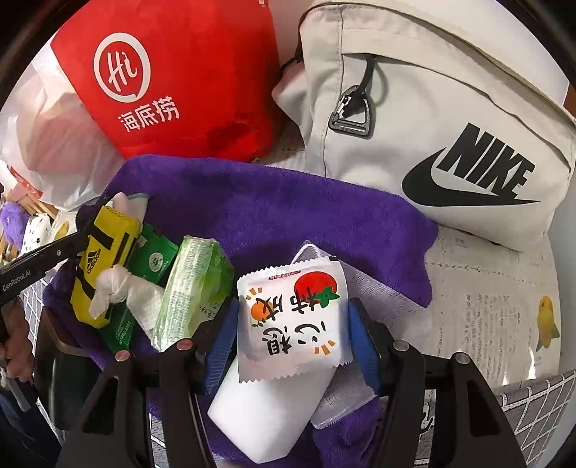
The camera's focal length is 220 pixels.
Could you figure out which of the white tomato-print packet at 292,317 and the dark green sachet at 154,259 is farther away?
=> The dark green sachet.
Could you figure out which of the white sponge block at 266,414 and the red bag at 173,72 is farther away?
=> The red bag.
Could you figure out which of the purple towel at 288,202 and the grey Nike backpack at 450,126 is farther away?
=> The purple towel.
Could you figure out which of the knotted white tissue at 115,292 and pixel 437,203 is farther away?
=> Pixel 437,203.
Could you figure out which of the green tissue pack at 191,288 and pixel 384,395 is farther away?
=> The green tissue pack at 191,288.
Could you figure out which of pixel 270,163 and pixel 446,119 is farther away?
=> Pixel 270,163.
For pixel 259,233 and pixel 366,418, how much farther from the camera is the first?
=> 9.1 cm.
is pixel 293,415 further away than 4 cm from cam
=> Yes.
